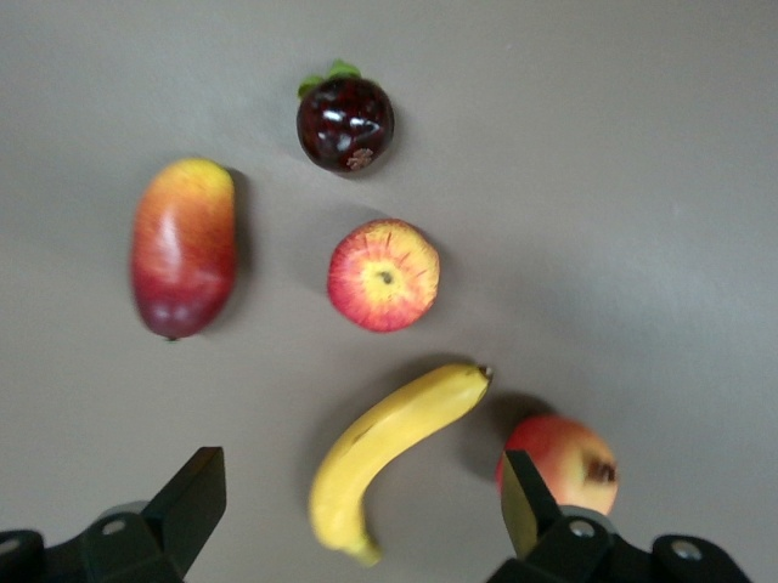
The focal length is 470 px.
How does the arm need to move the fingertips, in the gripper frame, to reach the dark fruit at pixel (344,114)? Answer in a sentence.
I'd say 2 cm to the left, 16 cm up and 12 cm forward.
Advance the TCP 20 cm along its approach direction: would it remain short of the apple at pixel (384,266)?
no
Quick check: fingertips to the mango-like fruit at pixel (185,252), along the approach axis, how far? Tell me briefly.
13 cm more.
aim check on the banana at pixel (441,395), tolerance 2 cm
no
Relative to the gripper's current aim, how far over and up or down is the apple at pixel (384,266)? Tell me briefly.
I'd say 1 cm to the right and 7 cm up.
gripper pushed 6.6 cm where it points... still short of the banana?
yes
